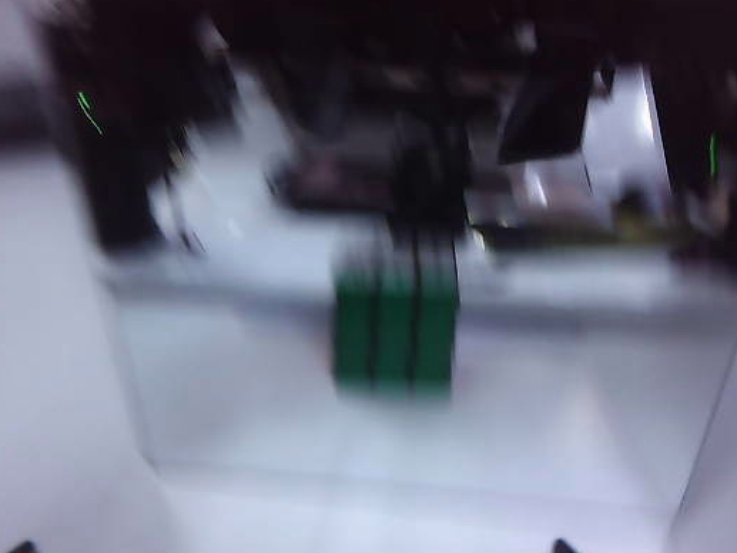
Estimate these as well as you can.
Prompt: How far is the surface at [130, 453] to the surface at [686, 351]?
Response: That's roughly 253 mm.

Prompt: How far is the surface at [138, 321] to the surface at [263, 345]?
Response: That's roughly 69 mm.

Prompt: How far is the surface at [183, 481] to the surface at [22, 270]?
Response: That's roughly 185 mm.

